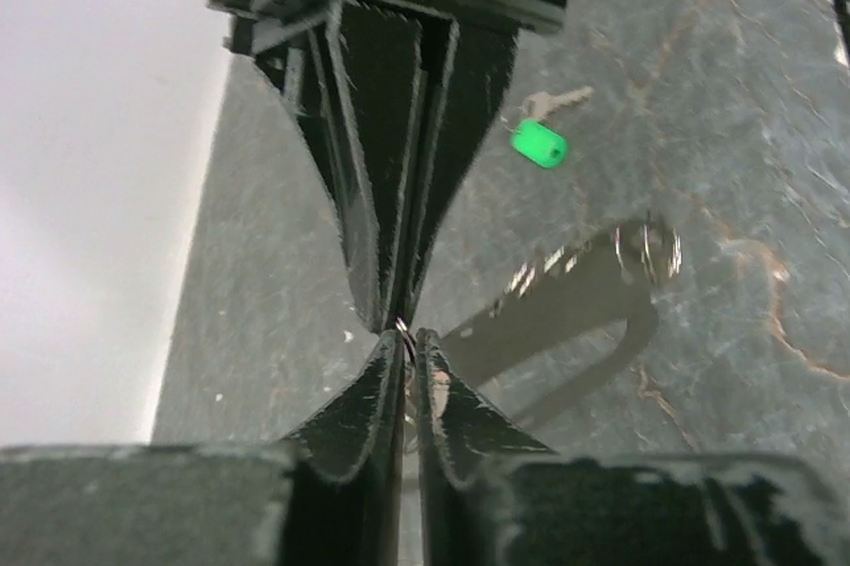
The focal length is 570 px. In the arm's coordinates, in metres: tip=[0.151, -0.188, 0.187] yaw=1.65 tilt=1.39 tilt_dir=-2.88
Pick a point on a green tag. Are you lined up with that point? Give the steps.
Green tag: at (541, 145)
Spot straight below the gripper: (686, 423)
Gap right in the image ≈ -0.054 m
Gap up in the image ≈ 0.184 m
Image right, in the arm's axes = (cos(yaw), sin(yaw)) = (cos(1.65), sin(1.65)) = (-0.079, 0.997)
Image up, in the arm's axes = (-sin(yaw), cos(yaw)) = (-0.997, -0.079)
Move = gap right × image right + gap up × image up = -0.054 × (-0.079, 0.997) + 0.184 × (-0.997, -0.079) = (-0.179, -0.068) m
Goal = tip + move = (0.151, -0.188) + (-0.179, -0.068) = (-0.028, -0.256) m
Distance to move = √((-0.179)² + (-0.068)²) = 0.191 m
Lined up (within 0.02 m)? 0.191 ≥ 0.02, so no
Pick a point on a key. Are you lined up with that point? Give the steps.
Key: at (541, 104)
Spot straight below the gripper: (686, 423)
Gap right in the image ≈ -0.053 m
Gap up in the image ≈ 0.221 m
Image right, in the arm's axes = (cos(yaw), sin(yaw)) = (cos(1.65), sin(1.65)) = (-0.079, 0.997)
Image up, in the arm's axes = (-sin(yaw), cos(yaw)) = (-0.997, -0.079)
Move = gap right × image right + gap up × image up = -0.053 × (-0.079, 0.997) + 0.221 × (-0.997, -0.079) = (-0.216, -0.070) m
Goal = tip + move = (0.151, -0.188) + (-0.216, -0.070) = (-0.065, -0.258) m
Distance to move = √((-0.216)² + (-0.070)²) = 0.227 m
Lined up (within 0.02 m)? 0.227 ≥ 0.02, so no
